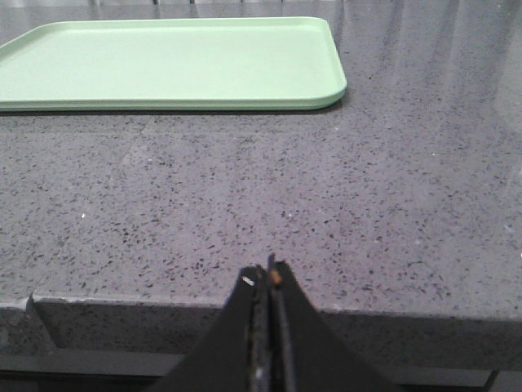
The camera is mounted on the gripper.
Robot: what's my move to the green tray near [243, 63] in my own frame, on all axes? Reply in plain English.

21 millimetres left, 44 millimetres up and 339 millimetres forward to reach the green tray.

